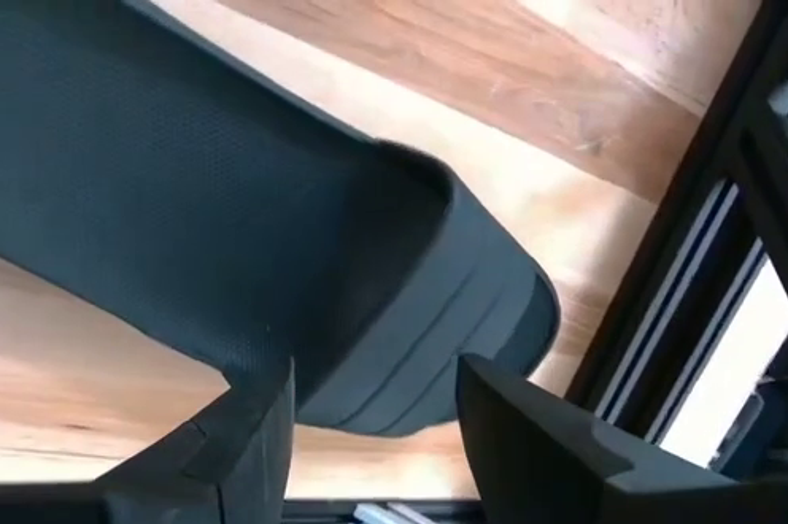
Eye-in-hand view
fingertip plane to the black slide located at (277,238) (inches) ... 3.1
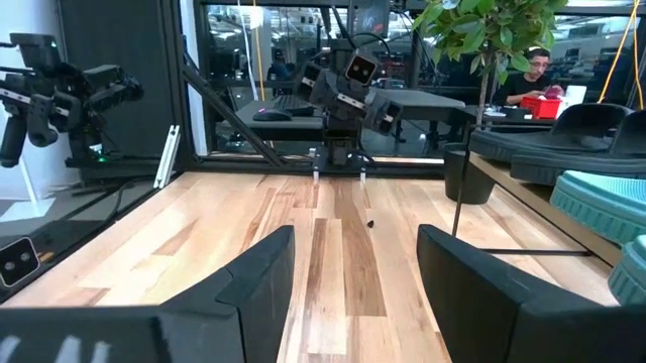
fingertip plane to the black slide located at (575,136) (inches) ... 11.1
